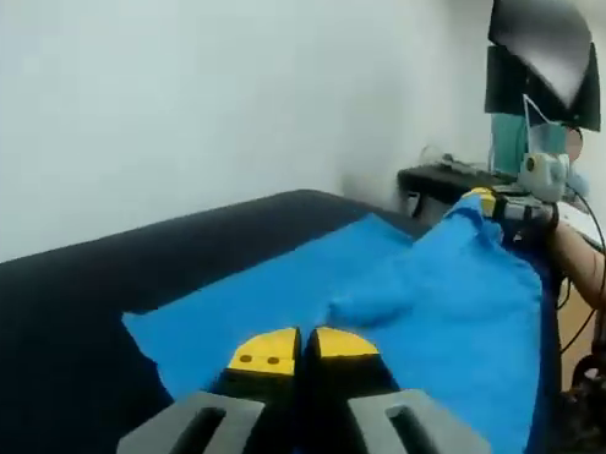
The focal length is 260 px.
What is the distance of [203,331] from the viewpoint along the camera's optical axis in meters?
0.230

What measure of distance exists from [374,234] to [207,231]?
0.998 feet

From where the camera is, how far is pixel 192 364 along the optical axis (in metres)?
0.190

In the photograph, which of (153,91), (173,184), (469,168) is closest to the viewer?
(153,91)

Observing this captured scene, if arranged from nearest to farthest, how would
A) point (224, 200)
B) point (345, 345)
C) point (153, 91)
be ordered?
point (345, 345)
point (153, 91)
point (224, 200)

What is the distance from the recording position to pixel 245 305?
0.896ft

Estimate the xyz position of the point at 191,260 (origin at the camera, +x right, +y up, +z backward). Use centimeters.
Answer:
(-16.3, -5.0, -35.3)

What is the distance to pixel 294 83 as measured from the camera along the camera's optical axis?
2.038ft

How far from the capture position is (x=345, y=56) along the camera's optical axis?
2.343ft

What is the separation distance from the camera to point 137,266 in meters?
0.321

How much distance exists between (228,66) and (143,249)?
0.415 m

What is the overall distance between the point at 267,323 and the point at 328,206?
16.03 inches

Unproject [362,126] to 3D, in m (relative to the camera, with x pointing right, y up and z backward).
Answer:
(0.225, 0.372, -0.896)

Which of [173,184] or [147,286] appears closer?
[147,286]

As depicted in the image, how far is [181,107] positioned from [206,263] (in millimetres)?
322

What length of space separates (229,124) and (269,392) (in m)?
0.569

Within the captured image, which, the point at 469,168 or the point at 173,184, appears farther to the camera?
the point at 469,168

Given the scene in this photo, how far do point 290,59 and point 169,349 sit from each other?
68.2 centimetres

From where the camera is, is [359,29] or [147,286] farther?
[359,29]

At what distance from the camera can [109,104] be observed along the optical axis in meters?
0.326

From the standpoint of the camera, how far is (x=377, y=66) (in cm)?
84.4

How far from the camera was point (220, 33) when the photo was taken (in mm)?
424

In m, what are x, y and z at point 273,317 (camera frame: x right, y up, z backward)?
(-0.030, -0.095, -0.258)
